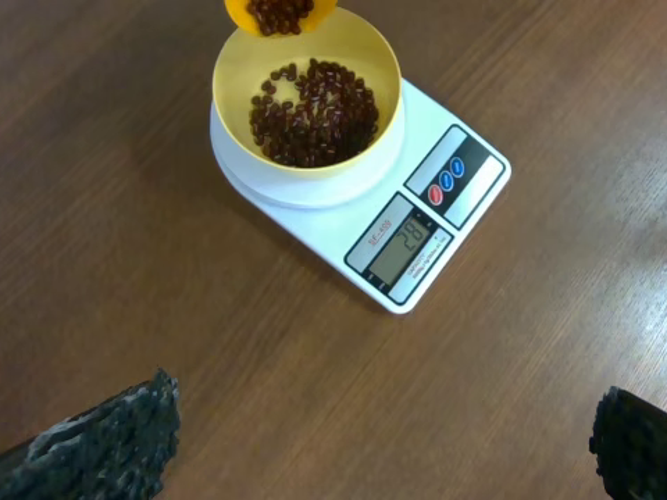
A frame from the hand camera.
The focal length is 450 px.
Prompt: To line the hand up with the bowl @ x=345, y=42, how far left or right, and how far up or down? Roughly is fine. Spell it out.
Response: three centimetres left, then six centimetres up

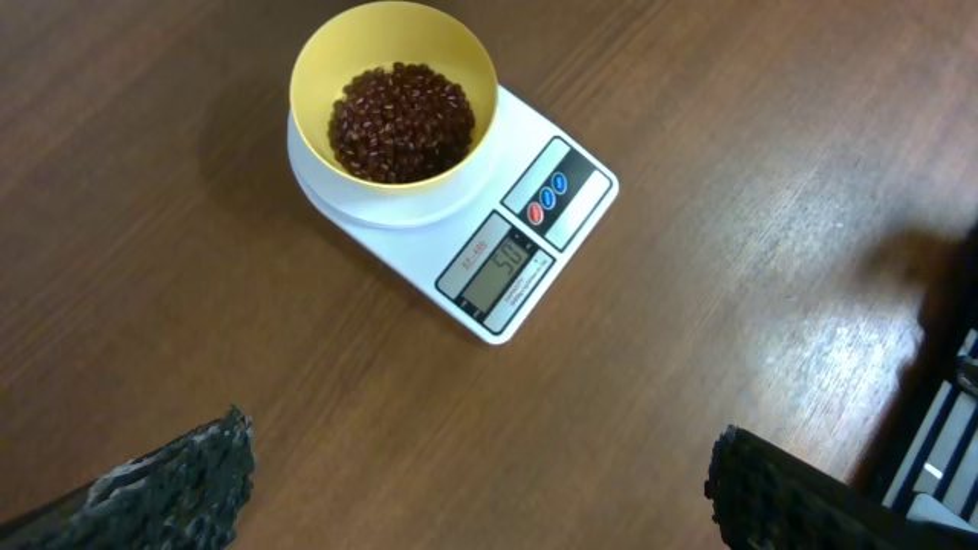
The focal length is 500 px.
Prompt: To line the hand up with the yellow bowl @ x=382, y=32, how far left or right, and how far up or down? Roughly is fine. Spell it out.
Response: seven centimetres left, then seven centimetres up

